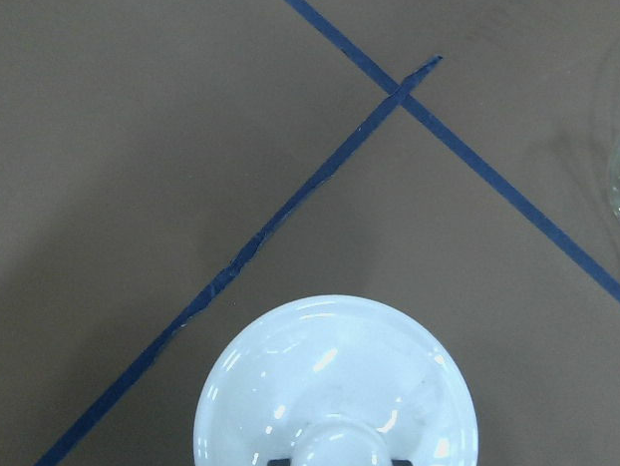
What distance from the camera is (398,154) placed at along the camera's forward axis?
1.018 ft

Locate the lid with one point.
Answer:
(337, 375)

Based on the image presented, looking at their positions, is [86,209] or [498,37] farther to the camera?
[498,37]

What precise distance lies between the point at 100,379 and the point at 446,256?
231 millimetres

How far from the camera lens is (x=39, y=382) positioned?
11.07 inches

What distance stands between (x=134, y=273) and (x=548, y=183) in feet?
0.918

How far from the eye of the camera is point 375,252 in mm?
301

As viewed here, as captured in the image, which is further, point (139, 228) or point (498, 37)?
point (498, 37)

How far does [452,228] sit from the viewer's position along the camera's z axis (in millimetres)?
306

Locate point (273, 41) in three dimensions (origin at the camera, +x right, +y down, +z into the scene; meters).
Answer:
(-0.025, -0.130, 0.316)

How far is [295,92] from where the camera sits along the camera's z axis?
12.29 inches

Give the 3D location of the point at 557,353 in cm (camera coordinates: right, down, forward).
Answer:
(16.0, 7.8, 29.9)

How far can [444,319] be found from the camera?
0.978 feet

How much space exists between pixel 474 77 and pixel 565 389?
0.706 ft

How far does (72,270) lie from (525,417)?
0.302 meters

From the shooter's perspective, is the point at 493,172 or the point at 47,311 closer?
the point at 47,311

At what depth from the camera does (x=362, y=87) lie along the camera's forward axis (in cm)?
31.5

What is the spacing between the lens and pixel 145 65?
1.015ft
